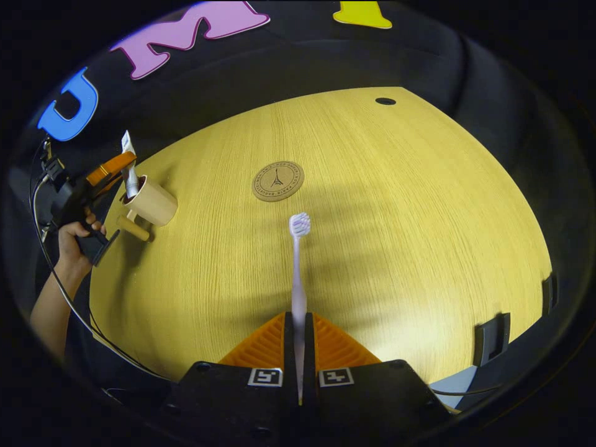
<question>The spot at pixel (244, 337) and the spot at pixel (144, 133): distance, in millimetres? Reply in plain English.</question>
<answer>The real-world distance between the spot at pixel (244, 337) and the spot at pixel (144, 133) is approximately 703 mm.</answer>
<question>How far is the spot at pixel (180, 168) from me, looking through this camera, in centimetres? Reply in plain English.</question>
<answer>The spot at pixel (180, 168) has a depth from the camera of 45.2 cm.</answer>
